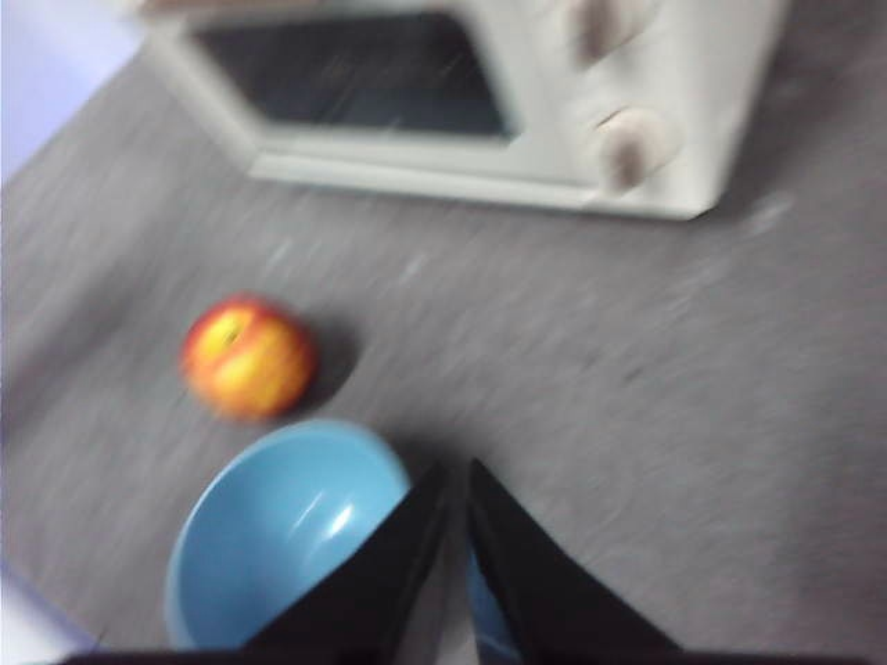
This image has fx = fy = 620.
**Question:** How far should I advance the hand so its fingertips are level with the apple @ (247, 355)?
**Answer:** 21.4 centimetres

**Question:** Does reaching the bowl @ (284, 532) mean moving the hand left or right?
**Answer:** left

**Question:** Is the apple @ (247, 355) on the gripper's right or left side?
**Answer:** left

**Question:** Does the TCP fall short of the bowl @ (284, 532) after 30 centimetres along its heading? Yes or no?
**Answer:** no

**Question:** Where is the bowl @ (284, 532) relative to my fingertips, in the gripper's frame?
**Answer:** 8.9 centimetres left, 14.5 centimetres down, 16.4 centimetres forward

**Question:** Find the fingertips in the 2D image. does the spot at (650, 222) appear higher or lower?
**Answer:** higher

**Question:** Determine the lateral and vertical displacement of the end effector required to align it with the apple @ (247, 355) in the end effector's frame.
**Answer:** 11.5 centimetres left, 6.6 centimetres down

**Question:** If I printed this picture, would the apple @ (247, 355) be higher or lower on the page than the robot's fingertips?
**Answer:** higher

